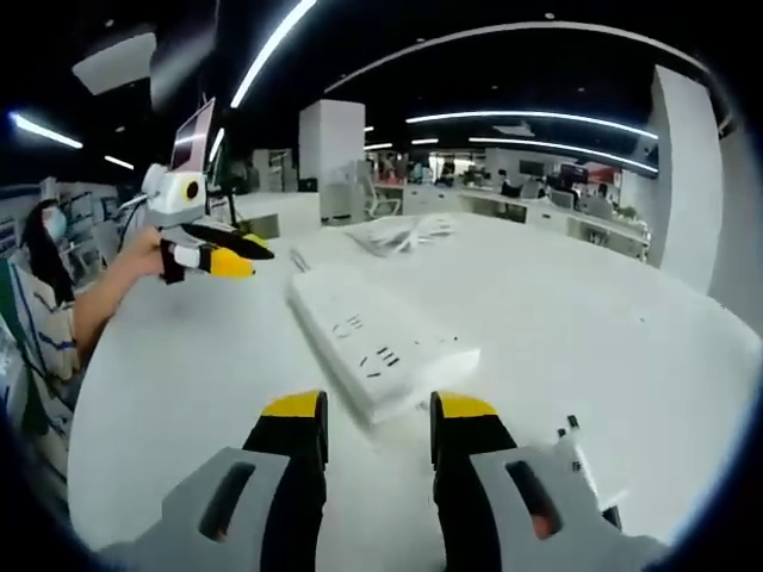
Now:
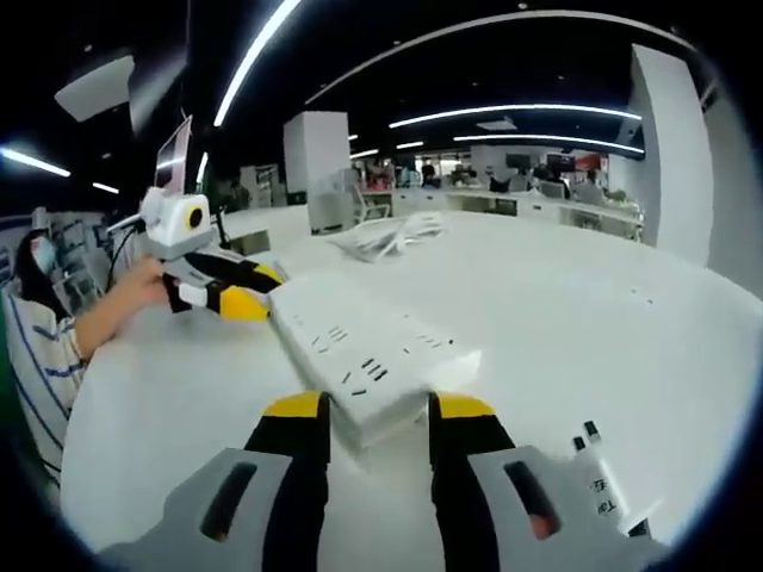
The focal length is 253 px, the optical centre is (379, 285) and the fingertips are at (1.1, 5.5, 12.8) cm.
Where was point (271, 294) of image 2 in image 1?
[293, 281]
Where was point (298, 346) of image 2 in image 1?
[320, 330]
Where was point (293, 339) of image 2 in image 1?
[315, 324]
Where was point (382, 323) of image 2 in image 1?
[393, 316]
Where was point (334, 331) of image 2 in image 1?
[352, 321]
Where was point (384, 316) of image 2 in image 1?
[395, 309]
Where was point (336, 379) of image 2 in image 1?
[354, 362]
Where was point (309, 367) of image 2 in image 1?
[329, 350]
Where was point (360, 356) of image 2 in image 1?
[376, 344]
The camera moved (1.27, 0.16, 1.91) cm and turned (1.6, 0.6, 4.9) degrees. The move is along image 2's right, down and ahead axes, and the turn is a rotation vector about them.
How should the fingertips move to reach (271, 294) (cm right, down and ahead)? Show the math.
Match in image 1: (293, 281)
Lens distortion: too large to triangulate
Estimated depth ≈ 25.4 cm
Right of the camera ≈ -11.6 cm
Down from the camera ≈ 1.0 cm
Offset = (right, down, depth) - fingertips = (-11.6, 1.0, 25.4) - (1.1, 5.5, 12.8) = (-12.7, -4.5, 12.6) cm
Is that point where the fingertips would close? no
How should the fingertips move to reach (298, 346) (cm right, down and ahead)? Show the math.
Match in image 1: (320, 330)
Lens distortion: too large to triangulate
Estimated depth ≈ 17.3 cm
Right of the camera ≈ -5.9 cm
Down from the camera ≈ 4.4 cm
Offset = (right, down, depth) - fingertips = (-5.9, 4.4, 17.3) - (1.1, 5.5, 12.8) = (-7.0, -1.1, 4.5) cm
Is that point where the fingertips would close? no
